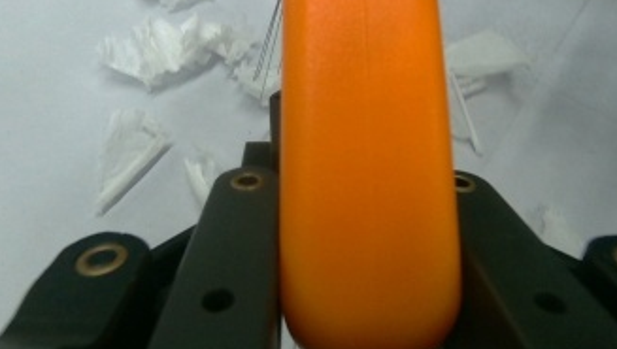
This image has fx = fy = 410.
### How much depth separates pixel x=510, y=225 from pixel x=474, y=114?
16.9 cm.

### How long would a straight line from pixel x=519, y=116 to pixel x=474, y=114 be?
2.7 cm.

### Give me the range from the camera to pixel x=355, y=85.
6.7 cm.

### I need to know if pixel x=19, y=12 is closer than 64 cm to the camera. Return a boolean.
True

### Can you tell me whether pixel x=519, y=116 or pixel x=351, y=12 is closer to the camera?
Pixel x=351, y=12.

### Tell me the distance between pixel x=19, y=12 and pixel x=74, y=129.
11.3 cm.

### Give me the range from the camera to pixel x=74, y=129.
22.2 cm.

